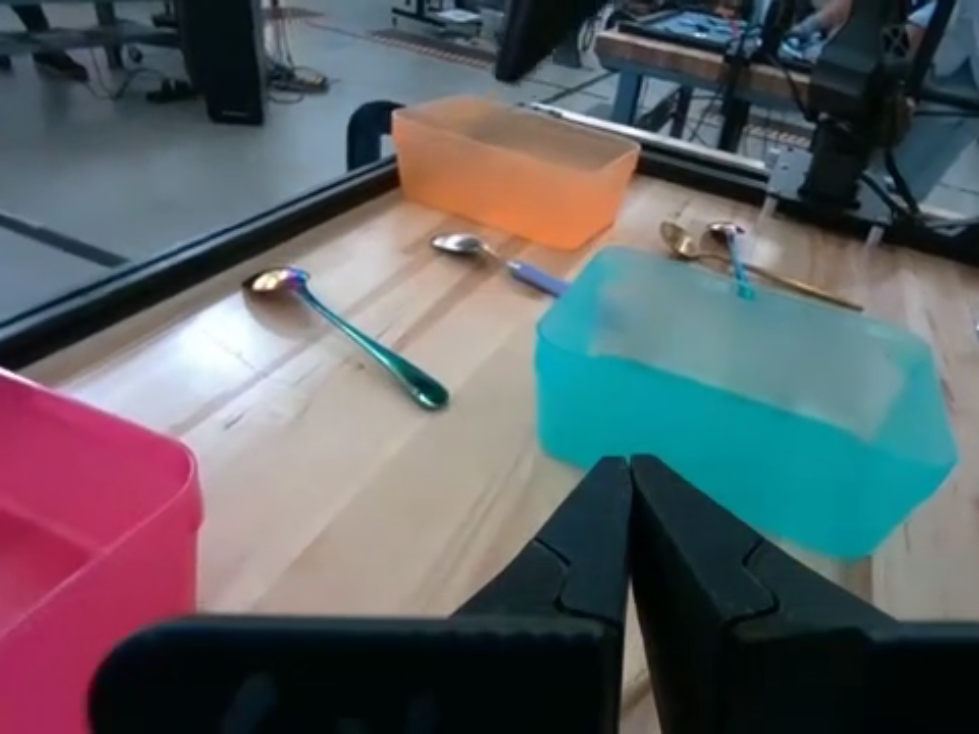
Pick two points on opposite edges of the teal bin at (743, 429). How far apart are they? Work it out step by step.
True size ≈ 17.4 cm
Opposite edges: (539, 336), (951, 469)
Size in pixels = sqrt((951 - 539)^2 + (469 - 336)^2) = 433 px
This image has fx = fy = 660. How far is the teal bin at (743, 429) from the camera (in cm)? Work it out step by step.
Distance from the camera = focal length * true size / size in pixels = 660 * 17.4 / 433 = 26.5 cm
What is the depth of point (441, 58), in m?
4.95
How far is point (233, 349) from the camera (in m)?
0.36
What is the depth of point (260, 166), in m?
2.80
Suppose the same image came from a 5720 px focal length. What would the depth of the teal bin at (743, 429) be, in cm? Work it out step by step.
Distance from the camera = focal length * true size / size in pixels = 5720 * 17.4 / 433 = 229.9 cm
